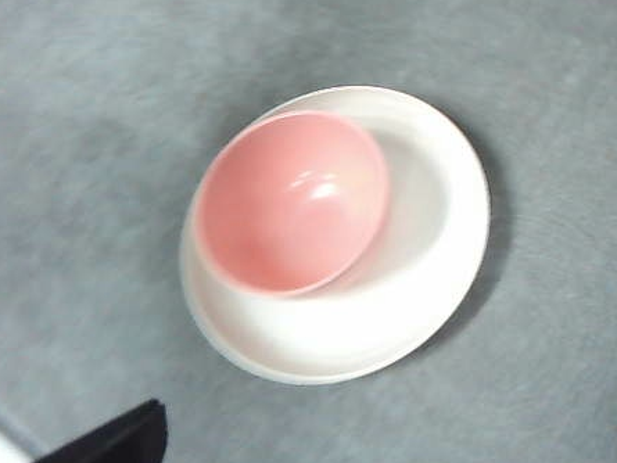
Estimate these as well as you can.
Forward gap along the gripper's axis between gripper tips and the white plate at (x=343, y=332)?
about 0.241 meters
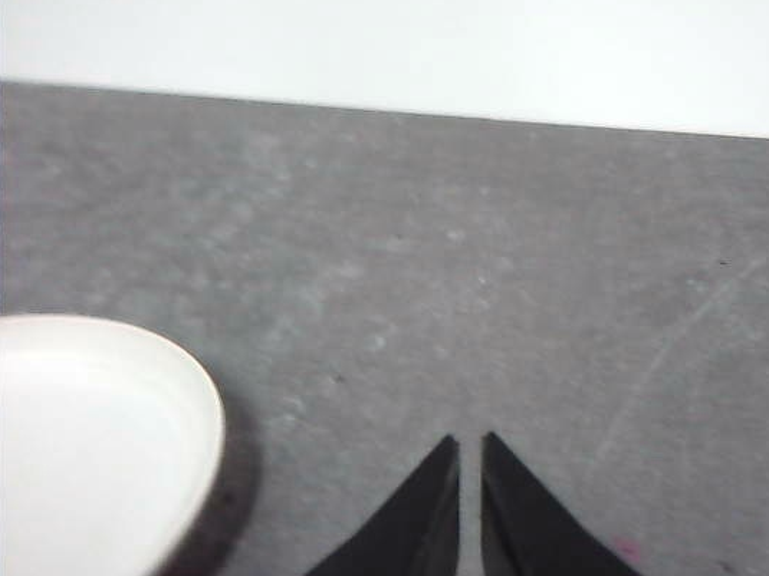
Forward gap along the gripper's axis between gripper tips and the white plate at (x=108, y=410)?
about 0.155 meters
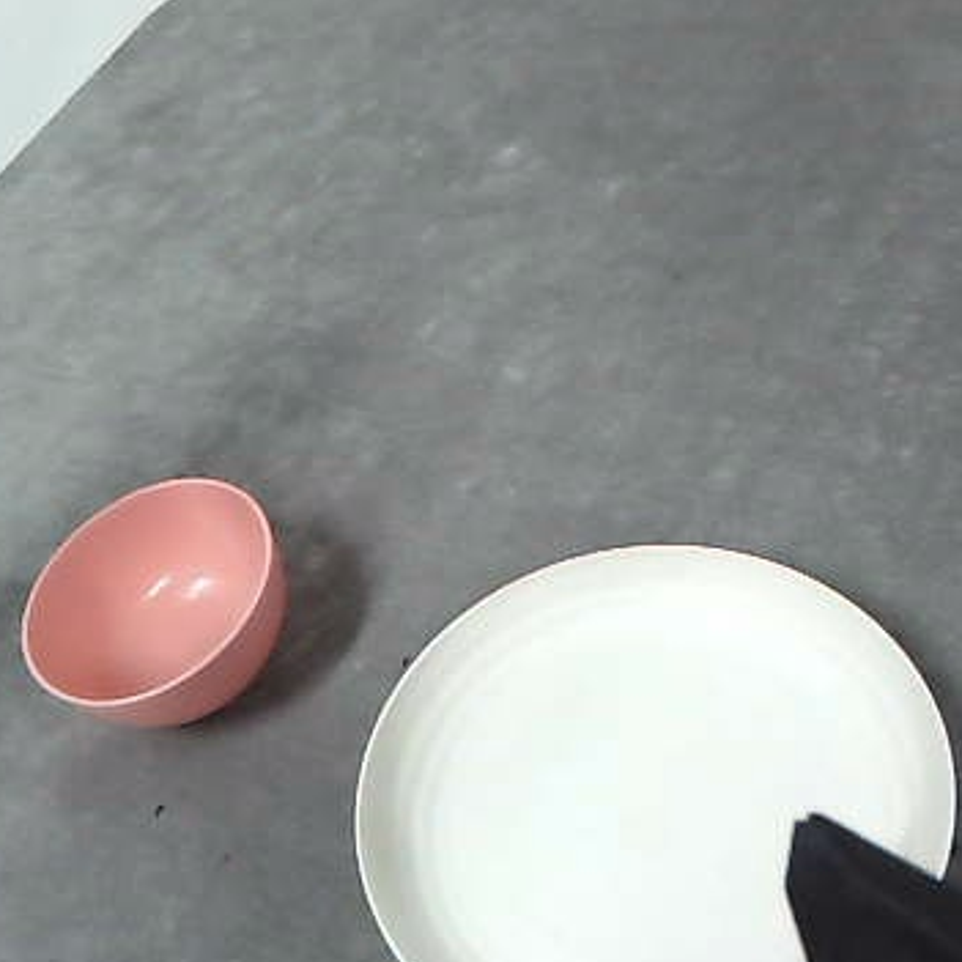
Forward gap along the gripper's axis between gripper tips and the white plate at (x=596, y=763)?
about 0.296 meters
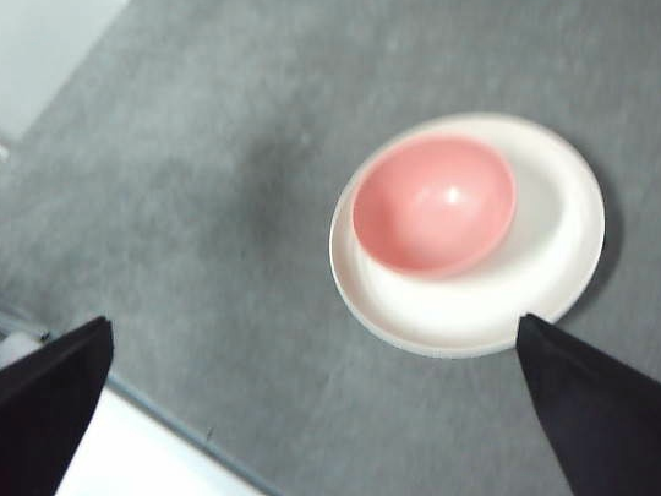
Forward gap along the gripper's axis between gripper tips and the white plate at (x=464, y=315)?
about 0.240 meters
